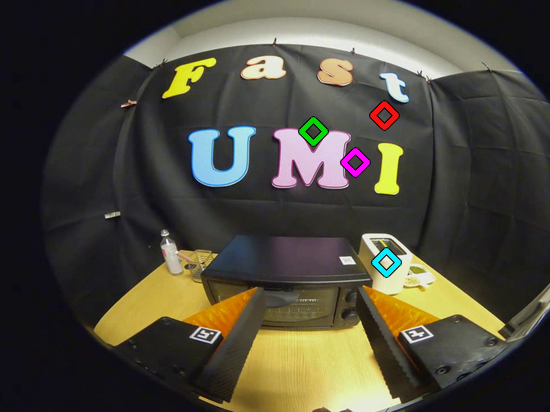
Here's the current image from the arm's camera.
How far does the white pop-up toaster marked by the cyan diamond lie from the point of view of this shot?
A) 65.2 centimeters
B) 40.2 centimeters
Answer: B)
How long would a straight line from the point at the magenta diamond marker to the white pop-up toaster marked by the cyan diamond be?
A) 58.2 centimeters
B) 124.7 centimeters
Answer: A)
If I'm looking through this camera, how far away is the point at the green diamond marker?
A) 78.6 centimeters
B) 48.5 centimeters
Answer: A)
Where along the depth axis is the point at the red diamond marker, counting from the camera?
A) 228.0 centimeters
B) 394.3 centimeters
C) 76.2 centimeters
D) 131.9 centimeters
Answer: C)
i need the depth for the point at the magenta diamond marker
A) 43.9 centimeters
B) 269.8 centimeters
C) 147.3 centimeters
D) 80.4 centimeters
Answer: D)
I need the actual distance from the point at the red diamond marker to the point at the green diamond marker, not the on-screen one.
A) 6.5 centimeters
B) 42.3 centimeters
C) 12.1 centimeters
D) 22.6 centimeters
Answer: B)
